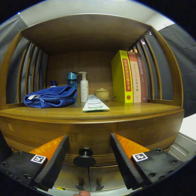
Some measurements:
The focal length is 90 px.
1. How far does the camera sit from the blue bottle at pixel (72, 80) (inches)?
17.3 in, roughly.
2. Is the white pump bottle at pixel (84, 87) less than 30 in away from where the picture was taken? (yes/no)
Yes.
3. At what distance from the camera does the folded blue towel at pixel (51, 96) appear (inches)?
Close to 10.1 in.
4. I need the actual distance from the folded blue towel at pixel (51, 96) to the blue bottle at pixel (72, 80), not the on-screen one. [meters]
roughly 0.207 m
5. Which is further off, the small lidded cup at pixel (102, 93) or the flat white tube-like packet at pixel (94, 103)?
The small lidded cup sits farther back.
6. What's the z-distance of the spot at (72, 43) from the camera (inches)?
Approximately 15.4 in.
